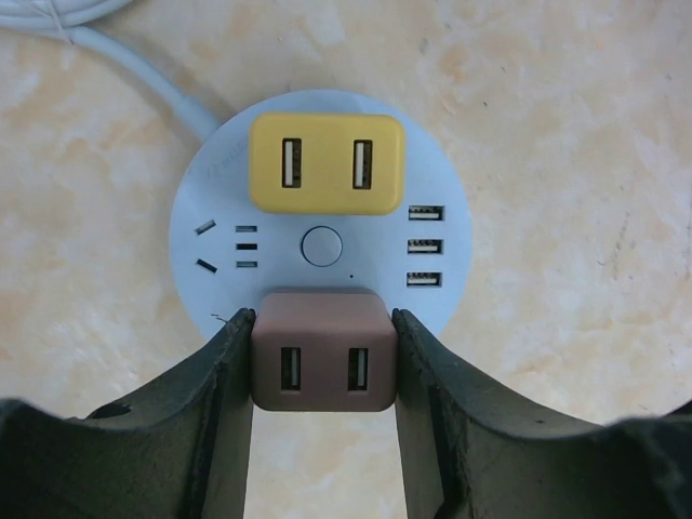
how far is the desk at pixel (22,271) from the round socket at pixel (196,194) in real life

Around 0.085 meters.

how far is the brown plug at pixel (323,362) from the yellow plug at pixel (325,162) in real life

Around 0.051 meters.

how far is the spot at (317,201) from the spot at (107,94) in real life

Around 0.114 meters.

how far is the spot at (520,309) from the spot at (582,47) in real life

Around 0.121 meters.

